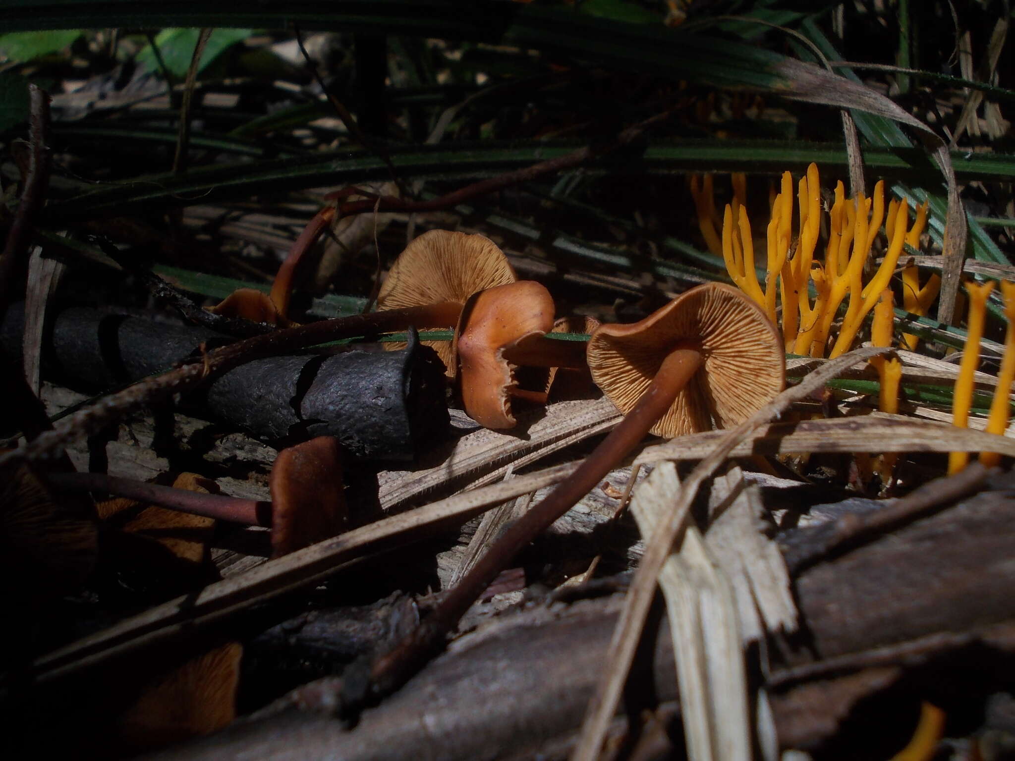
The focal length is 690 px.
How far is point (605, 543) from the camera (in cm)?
8.4
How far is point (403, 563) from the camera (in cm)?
8.9
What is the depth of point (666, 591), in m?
0.063
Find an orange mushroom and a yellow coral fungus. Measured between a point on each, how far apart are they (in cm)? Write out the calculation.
Orange mushroom: at (656, 399), depth ≈ 7.9 cm
Yellow coral fungus: at (886, 371), depth ≈ 8.2 cm
Gap in the image plane ≈ 2.8 cm
Depth gap = 8.2 - 7.9 = 0.3 cm
Total distance = √(gap in the image plane² + depth gap²) = √(2.8² + 0.3²) = 2.8 cm
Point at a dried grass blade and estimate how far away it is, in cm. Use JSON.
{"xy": [882, 106], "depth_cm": 9.8}
